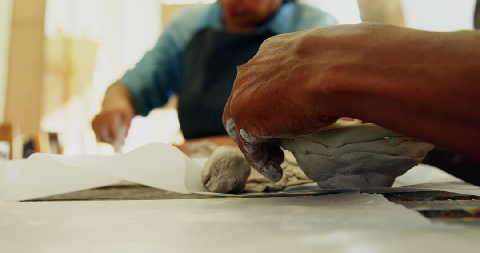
### Measure longest side of the lump of clay @ (355, 156). Round it. Reply in plain English.
I'd say 13 centimeters.

### Any idea how wide the small clay ball @ (226, 171) is? Round it. Reply in plain English.
Around 4 centimeters, I'd say.

### What's the 3D distance the small clay ball @ (226, 171) to the lump of clay @ (355, 156)? Round it. Reply in plain English.
The distance is about 13 centimeters.

